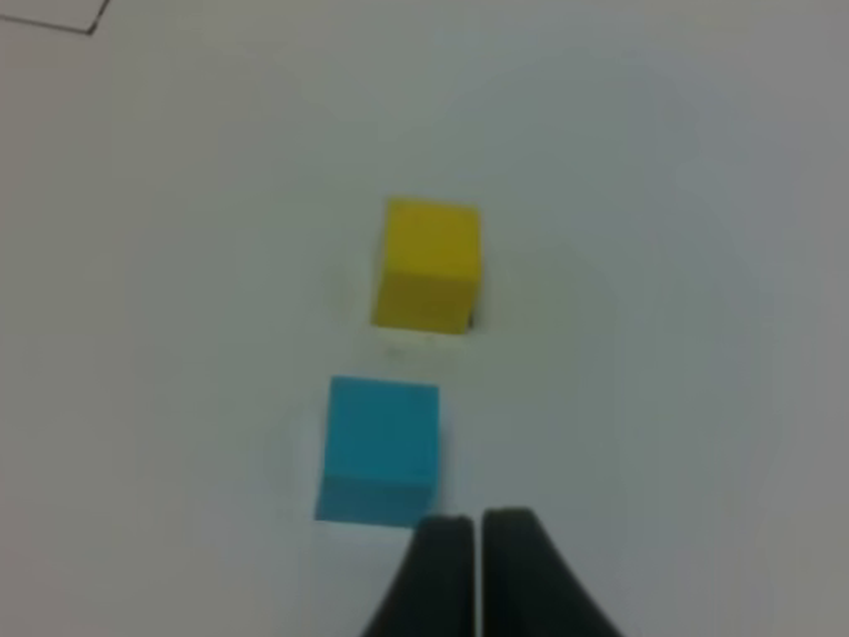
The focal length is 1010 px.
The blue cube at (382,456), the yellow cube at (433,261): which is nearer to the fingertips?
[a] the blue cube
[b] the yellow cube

a

